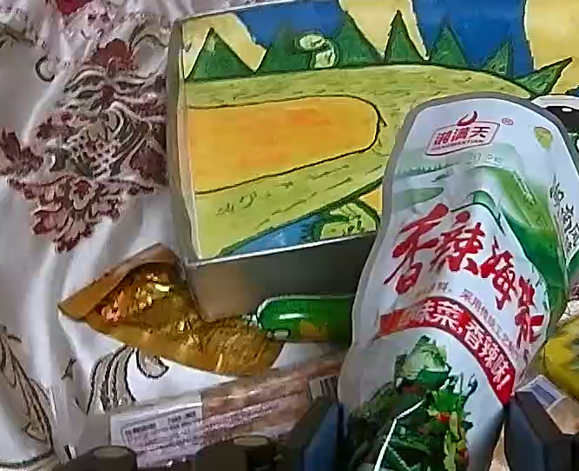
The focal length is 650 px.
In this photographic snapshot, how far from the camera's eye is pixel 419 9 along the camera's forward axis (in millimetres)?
462

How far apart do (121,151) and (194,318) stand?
0.137 metres

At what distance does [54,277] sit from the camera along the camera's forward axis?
1.009ft

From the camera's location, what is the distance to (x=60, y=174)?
1.135ft

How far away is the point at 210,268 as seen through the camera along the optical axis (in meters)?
0.260

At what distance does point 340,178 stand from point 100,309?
0.143 m

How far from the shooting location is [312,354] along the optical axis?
258mm

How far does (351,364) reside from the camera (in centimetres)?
14.9

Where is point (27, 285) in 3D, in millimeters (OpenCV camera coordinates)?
(-131, 23, 301)

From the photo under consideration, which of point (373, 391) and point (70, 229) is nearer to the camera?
point (373, 391)

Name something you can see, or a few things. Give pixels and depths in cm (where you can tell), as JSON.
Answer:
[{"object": "long clear-wrapped bar", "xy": [236, 408]}, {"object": "seaweed snack pouch", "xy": [462, 295], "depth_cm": 14.1}, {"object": "tray", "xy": [279, 265], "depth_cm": 26.3}, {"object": "gold foil packet", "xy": [175, 312], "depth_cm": 28.5}]

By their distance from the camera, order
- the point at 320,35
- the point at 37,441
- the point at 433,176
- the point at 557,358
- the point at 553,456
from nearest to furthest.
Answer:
the point at 553,456 → the point at 433,176 → the point at 37,441 → the point at 557,358 → the point at 320,35

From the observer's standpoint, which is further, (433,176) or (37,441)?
(37,441)

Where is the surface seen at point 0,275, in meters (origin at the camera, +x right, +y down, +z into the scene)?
(-0.145, 0.018, 0.297)

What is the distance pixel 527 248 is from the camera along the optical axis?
15.9cm

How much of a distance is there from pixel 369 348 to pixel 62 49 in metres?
0.428

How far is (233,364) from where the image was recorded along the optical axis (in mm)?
263

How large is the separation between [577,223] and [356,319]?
0.255 feet
